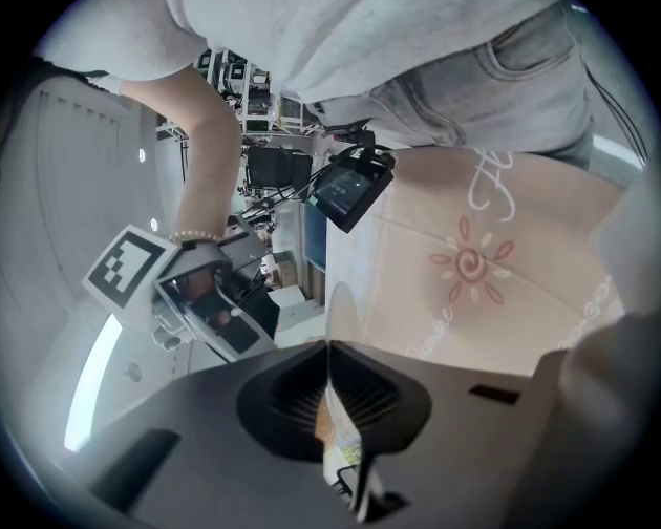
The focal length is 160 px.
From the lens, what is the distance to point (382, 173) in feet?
0.537

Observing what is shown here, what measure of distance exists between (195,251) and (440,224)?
289 millimetres

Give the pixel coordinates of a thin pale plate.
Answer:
[339,315]

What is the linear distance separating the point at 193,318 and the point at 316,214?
21.16 inches

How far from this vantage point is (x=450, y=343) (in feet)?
0.691

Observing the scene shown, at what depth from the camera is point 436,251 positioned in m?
0.217

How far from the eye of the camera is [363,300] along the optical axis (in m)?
0.416

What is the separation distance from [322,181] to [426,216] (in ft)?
0.560

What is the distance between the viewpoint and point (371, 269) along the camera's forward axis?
1.188 ft

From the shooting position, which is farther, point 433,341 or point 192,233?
point 433,341

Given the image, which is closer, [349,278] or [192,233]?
[192,233]

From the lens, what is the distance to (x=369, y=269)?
370mm

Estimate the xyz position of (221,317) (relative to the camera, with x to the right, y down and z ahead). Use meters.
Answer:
(-0.080, 0.039, 0.100)

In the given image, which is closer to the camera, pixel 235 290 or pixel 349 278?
pixel 235 290

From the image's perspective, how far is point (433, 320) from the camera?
0.238 metres

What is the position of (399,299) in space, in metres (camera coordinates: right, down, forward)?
(0.139, 0.072, 0.303)

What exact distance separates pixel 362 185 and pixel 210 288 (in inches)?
7.51

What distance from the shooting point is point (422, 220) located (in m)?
0.228
